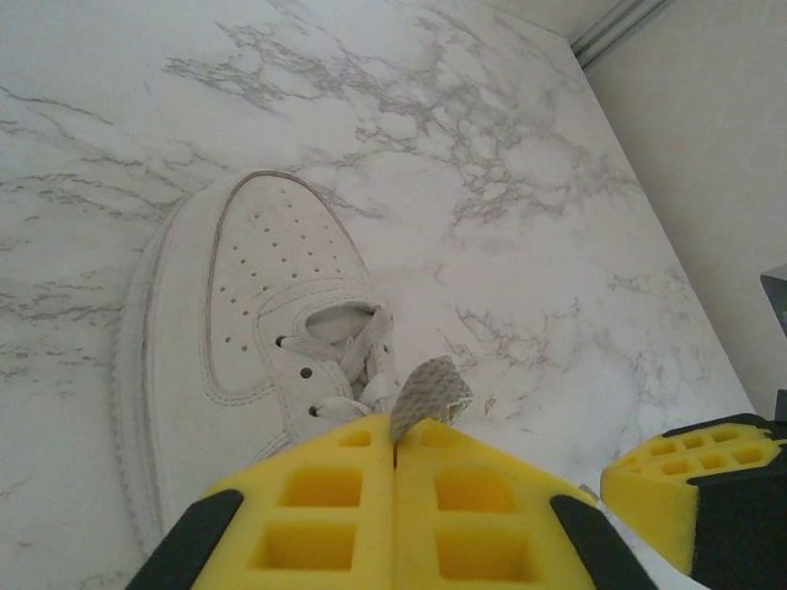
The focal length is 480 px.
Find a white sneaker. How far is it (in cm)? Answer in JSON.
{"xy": [255, 331], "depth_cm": 16.1}
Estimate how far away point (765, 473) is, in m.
0.159
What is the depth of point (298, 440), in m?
0.148
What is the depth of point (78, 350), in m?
0.178
